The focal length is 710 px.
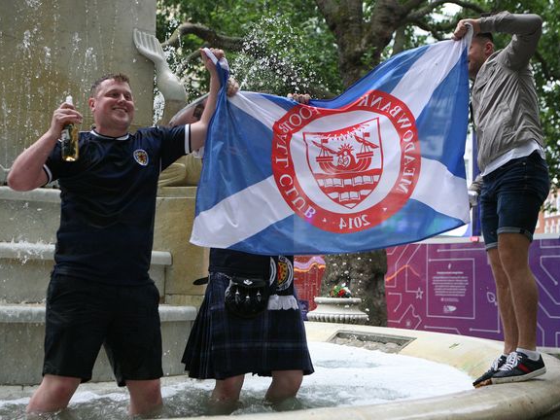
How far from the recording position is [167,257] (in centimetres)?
517

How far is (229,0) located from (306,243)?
57.2 feet

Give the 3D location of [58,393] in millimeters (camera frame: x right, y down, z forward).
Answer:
(-954, 791, 3068)

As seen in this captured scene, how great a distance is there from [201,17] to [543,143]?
57.4ft

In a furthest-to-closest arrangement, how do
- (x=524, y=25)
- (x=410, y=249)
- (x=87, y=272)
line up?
(x=410, y=249) → (x=524, y=25) → (x=87, y=272)

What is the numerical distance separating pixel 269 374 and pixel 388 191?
1269mm

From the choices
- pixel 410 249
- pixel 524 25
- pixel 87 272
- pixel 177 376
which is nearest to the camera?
pixel 87 272

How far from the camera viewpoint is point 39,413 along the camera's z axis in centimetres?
305

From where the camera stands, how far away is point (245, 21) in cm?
1951

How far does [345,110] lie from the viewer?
4450 mm

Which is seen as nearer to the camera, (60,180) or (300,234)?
(60,180)

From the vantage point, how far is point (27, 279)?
15.2ft

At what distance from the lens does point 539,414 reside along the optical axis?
124 inches

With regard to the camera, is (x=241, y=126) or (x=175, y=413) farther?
(x=241, y=126)

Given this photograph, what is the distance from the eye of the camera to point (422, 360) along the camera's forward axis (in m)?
6.36

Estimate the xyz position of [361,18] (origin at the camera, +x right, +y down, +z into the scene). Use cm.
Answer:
(166, -392, 1461)

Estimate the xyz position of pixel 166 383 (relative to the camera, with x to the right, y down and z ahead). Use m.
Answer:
(-0.76, 1.16, 4.78)

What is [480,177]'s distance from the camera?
167 inches

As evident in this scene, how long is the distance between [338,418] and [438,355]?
13.1 ft

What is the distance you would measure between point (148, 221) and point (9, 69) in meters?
2.89

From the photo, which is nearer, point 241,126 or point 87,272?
point 87,272

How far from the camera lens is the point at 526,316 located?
3642 mm

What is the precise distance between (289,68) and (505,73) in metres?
11.9
